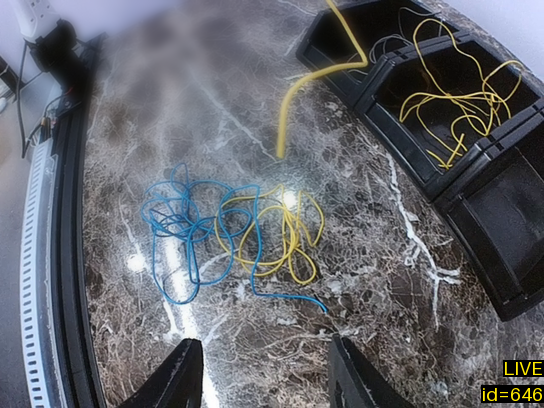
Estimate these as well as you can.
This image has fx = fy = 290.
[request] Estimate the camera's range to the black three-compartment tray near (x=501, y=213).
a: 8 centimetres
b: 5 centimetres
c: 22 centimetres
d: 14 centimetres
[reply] c
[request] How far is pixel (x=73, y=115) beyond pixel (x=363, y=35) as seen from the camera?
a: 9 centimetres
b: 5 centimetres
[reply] a
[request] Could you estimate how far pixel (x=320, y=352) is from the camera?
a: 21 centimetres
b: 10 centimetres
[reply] a
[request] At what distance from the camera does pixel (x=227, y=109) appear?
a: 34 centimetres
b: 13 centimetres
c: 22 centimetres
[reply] a
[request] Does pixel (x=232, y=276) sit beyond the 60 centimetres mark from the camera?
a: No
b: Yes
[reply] a
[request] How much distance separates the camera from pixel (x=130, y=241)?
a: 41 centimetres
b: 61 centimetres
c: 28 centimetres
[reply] c
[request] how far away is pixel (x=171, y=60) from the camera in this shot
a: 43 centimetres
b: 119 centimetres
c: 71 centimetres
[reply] a
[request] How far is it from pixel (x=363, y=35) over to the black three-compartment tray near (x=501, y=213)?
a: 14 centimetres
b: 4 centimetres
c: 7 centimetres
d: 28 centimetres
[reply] d
